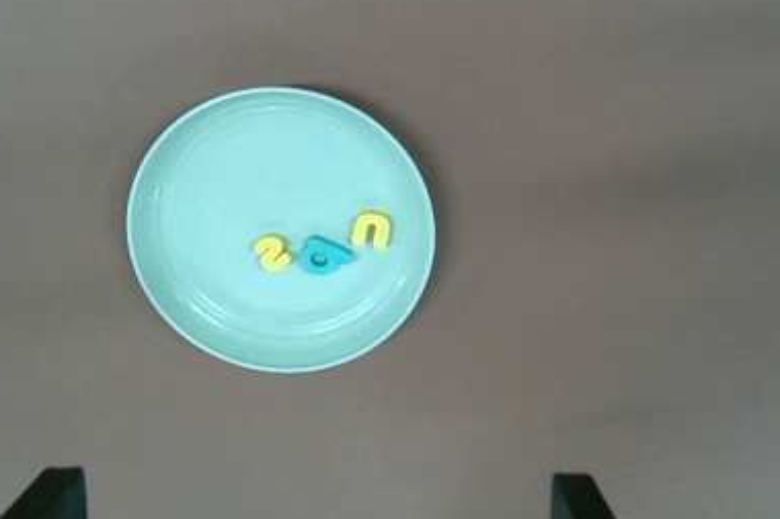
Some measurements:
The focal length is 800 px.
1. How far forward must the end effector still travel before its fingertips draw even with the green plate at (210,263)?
It's 380 millimeters.
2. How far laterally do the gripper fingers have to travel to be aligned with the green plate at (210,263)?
100 millimeters left to line up with the green plate at (210,263).
